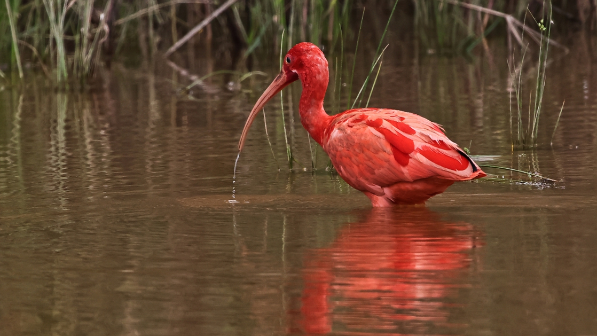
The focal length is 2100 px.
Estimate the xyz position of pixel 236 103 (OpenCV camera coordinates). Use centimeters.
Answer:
(-62, -64, 2109)

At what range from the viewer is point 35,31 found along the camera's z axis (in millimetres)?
26849

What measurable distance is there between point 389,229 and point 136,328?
316 cm

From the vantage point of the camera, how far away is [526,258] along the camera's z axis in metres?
8.96

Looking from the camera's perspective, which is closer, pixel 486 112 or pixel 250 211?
pixel 250 211

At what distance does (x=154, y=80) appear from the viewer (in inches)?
1004

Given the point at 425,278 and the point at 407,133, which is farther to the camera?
the point at 407,133

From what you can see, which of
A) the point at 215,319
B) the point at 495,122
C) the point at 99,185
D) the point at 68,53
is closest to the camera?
the point at 215,319

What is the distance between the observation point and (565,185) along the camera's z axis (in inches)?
475

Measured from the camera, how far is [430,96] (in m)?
20.6

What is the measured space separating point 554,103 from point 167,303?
11.4 m

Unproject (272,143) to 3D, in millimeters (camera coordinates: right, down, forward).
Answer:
(-203, -184, 16077)

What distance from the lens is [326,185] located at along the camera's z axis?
1309 centimetres

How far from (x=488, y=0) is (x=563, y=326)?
876 inches

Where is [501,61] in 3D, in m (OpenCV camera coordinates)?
(2.59, -1.37, 26.85)

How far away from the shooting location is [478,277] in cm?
839

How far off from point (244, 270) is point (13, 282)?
3.19 feet

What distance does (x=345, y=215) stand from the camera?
1124cm

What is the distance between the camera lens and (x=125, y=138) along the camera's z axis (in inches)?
667

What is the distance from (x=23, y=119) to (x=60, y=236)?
9164 millimetres

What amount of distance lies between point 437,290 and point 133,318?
1188mm

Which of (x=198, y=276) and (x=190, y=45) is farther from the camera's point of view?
(x=190, y=45)

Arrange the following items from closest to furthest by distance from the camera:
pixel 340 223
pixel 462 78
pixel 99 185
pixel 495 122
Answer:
pixel 340 223 → pixel 99 185 → pixel 495 122 → pixel 462 78
